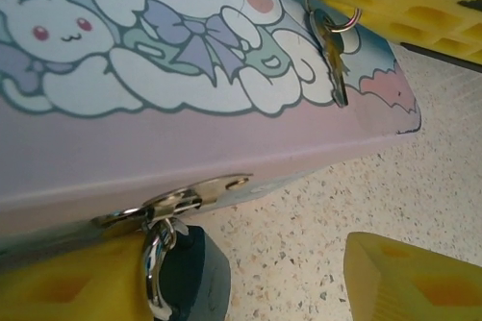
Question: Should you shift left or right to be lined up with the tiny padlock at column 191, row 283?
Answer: Pretty sure it's left.

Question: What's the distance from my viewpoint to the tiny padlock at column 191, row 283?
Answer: It's about 0.085 m away.

